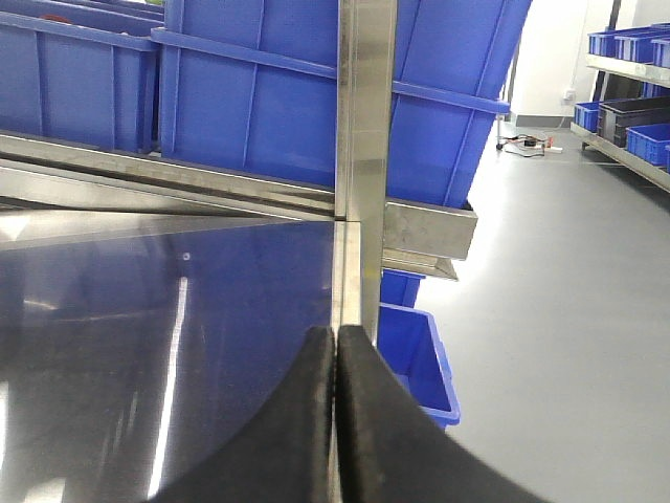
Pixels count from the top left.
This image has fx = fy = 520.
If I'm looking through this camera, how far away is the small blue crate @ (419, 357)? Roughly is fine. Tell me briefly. Estimated at 123 centimeters.
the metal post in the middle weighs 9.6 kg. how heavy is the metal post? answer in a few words 9.6 kg
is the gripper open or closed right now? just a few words looks closed
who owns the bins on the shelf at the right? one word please unknown
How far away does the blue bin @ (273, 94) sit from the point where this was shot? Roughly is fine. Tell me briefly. Roughly 70 centimeters from the viewpoint.
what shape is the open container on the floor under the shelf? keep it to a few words rectangular, like a box
